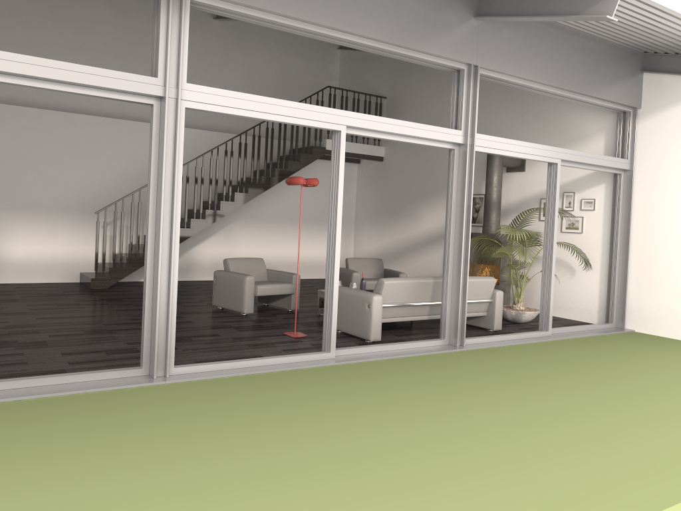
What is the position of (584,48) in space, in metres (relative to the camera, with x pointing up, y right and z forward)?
(2.31, 3.06, 7.38)

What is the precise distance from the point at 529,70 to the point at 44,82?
5.11 metres

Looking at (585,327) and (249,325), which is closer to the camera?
(249,325)

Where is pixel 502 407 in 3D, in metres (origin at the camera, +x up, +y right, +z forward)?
(-1.29, 1.20, 4.36)

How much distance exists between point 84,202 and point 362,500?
30.4ft

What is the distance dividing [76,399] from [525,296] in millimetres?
7416

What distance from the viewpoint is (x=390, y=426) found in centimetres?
384

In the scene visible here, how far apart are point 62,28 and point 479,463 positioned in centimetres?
1118

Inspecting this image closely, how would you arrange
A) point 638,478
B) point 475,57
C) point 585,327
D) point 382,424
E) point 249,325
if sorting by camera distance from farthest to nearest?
point 585,327 → point 249,325 → point 475,57 → point 382,424 → point 638,478

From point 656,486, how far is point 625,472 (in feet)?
0.61

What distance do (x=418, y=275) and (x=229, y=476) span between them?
361 inches

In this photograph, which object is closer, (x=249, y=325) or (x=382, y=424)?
(x=382, y=424)

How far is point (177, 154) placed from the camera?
4.62 meters

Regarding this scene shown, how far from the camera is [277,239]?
12.7 m

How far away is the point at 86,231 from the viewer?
10.6m

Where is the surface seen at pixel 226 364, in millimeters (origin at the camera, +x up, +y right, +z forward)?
(-1117, -963, 4977)

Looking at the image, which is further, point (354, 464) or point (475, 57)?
point (475, 57)

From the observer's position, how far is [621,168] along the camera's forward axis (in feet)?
26.3

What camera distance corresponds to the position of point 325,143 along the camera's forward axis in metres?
12.2

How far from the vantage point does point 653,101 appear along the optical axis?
8.00 meters

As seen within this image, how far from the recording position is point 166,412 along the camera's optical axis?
3.89 meters

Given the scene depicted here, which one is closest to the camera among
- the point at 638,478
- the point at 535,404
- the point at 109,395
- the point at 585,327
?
the point at 638,478

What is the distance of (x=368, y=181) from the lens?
13436mm
